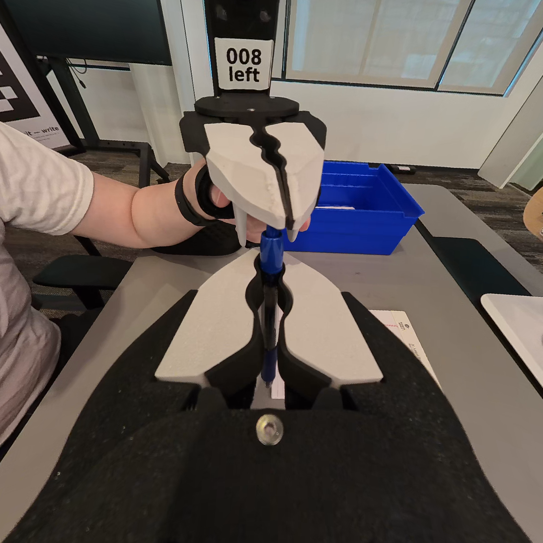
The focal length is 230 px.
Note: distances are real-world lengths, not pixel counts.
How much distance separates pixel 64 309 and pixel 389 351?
1583mm

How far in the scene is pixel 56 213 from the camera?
0.295 metres

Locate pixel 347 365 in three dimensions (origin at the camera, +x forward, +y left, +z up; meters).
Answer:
(0.066, -0.022, -0.027)

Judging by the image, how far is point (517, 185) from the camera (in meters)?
2.662

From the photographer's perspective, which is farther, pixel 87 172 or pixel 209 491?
pixel 87 172

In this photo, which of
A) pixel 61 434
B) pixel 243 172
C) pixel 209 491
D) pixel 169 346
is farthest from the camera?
pixel 61 434

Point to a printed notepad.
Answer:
(411, 346)

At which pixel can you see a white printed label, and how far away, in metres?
(243, 64), 0.162 metres

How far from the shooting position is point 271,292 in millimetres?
116

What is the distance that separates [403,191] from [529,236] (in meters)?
2.388

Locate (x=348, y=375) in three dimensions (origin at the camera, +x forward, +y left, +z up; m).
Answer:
(0.064, -0.022, -0.029)

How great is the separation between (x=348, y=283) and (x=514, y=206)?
301.2cm

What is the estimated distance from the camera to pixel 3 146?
0.819 ft

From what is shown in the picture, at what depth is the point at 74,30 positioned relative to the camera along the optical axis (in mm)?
1099

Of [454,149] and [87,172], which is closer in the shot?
[87,172]

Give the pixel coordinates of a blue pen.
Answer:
[271,252]

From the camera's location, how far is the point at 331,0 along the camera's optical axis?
1.940m

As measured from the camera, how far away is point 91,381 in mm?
265

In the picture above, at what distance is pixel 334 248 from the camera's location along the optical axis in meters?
0.438

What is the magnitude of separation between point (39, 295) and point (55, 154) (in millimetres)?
1388
